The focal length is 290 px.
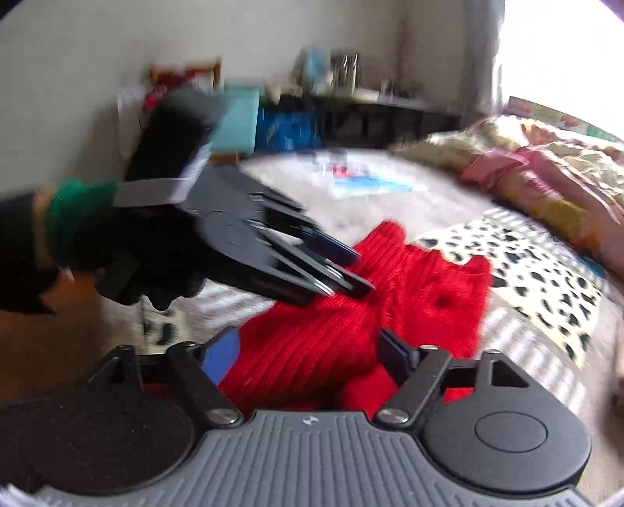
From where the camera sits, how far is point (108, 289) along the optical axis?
161mm

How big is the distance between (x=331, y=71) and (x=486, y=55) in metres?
0.94

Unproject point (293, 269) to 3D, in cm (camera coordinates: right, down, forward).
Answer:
(-0.9, 0.3, 16.6)

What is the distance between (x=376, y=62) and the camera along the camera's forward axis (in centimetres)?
171.2

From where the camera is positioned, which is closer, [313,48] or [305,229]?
[305,229]

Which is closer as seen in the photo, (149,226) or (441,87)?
(149,226)

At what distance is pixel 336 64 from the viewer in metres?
1.42

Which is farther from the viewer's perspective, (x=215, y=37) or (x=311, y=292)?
(x=215, y=37)

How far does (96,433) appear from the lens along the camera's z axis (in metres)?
0.04

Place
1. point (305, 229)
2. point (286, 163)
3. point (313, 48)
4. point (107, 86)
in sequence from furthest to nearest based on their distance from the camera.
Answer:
point (313, 48) → point (107, 86) → point (286, 163) → point (305, 229)

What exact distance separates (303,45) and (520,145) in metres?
1.44

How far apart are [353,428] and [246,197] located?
0.18m

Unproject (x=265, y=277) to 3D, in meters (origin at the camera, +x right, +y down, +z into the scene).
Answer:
(-0.023, 0.007, 0.150)

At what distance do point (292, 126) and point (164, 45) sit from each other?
0.90 meters

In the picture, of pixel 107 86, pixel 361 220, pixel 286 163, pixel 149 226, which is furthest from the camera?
pixel 107 86

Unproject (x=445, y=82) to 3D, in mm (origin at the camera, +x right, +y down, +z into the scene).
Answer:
(918, -1228, 1527)

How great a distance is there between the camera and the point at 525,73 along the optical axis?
1048mm

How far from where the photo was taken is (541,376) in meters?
0.20

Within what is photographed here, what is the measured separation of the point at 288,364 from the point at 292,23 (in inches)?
75.61

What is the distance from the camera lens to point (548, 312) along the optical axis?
11.04 inches

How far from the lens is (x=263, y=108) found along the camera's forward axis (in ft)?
4.01

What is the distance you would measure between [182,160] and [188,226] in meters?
0.04

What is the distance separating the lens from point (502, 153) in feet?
2.13
